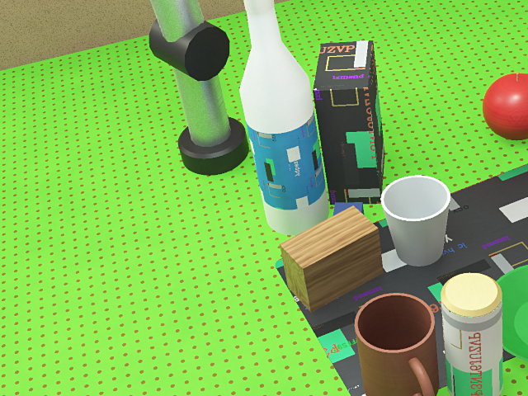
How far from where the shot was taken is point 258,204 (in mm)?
1243

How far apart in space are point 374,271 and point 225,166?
273 millimetres

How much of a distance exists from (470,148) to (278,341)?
37.1 centimetres

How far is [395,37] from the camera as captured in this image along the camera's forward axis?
1.474 meters

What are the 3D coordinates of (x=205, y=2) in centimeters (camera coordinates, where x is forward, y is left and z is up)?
(157.5, 9.0, 30.1)

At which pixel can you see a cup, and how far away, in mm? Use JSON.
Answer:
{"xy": [417, 203], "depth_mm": 1131}

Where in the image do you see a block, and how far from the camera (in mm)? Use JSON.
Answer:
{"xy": [332, 258], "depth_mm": 1064}

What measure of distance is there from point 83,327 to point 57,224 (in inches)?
7.43

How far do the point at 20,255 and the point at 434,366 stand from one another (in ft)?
1.786

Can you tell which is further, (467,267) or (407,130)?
(407,130)

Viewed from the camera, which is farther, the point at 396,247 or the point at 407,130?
the point at 407,130

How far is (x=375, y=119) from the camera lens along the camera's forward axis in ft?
3.846

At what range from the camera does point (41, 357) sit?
1.107 m

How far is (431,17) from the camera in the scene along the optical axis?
149.9 centimetres

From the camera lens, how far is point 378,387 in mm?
959

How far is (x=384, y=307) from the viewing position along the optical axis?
38.52 inches

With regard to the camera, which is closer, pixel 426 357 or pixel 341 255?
pixel 426 357

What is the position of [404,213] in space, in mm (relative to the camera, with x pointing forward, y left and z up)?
(1135, -156, -17)

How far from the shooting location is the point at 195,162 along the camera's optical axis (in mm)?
1286
